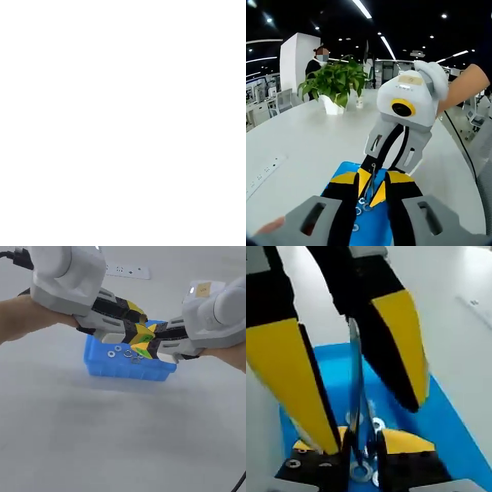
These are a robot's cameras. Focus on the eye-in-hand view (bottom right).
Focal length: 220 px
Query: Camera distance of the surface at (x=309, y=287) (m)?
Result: Estimated at 0.360 meters.
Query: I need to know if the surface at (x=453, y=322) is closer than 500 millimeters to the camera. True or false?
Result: True
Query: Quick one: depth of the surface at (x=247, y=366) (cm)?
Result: That's 22.3 centimeters.
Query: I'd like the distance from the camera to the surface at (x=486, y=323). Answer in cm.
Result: Roughly 35.0 centimeters.
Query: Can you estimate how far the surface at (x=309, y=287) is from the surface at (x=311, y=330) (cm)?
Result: roughly 12.7 centimeters
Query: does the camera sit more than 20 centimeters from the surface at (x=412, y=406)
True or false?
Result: False
